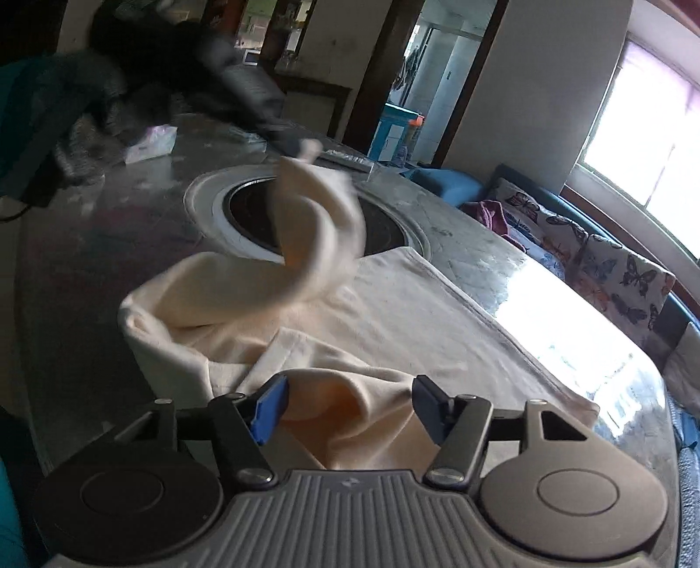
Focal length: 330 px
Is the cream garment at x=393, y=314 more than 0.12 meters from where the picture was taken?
yes

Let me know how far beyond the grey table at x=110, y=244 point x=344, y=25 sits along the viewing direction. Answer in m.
Depth difference is 1.80 meters.

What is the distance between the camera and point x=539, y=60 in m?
Roughly 1.33 meters from the viewpoint.

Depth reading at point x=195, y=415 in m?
It's 0.08 meters away.

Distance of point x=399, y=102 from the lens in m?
3.81 meters or so.

